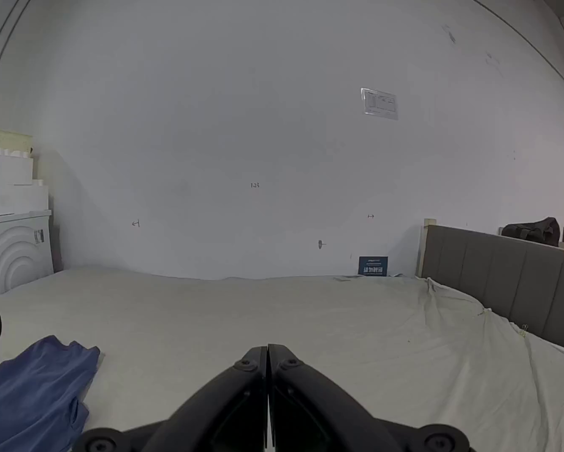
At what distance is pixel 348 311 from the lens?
75.9 centimetres

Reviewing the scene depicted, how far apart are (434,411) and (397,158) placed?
119.6cm

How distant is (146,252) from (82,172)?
64.8cm

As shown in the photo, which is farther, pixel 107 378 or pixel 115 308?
pixel 115 308

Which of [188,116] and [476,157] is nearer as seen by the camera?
[188,116]

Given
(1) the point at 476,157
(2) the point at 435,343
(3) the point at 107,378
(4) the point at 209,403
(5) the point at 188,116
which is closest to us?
(4) the point at 209,403

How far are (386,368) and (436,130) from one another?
1.370m

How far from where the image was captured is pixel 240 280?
1091mm

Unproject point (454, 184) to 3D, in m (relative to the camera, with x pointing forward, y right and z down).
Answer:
(1.235, 1.067, -0.273)

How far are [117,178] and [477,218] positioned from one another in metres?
2.216

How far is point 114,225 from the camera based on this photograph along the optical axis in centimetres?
111.4

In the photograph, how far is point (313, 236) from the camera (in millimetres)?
1195

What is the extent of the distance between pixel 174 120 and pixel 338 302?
116.0cm

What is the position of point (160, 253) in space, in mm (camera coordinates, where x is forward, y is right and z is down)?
(1143, -636, 136)

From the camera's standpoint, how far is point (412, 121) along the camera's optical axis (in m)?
1.186

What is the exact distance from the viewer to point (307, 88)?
3.719 feet

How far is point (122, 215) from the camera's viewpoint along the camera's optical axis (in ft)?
3.656

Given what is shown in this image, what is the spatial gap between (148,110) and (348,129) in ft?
3.506

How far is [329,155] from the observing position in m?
1.171

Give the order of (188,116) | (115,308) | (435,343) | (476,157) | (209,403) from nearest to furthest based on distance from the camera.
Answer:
(209,403) < (435,343) < (115,308) < (188,116) < (476,157)

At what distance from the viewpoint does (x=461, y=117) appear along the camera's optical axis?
3.947 feet

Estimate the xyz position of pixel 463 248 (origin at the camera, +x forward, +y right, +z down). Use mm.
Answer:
(836, 777, 82)
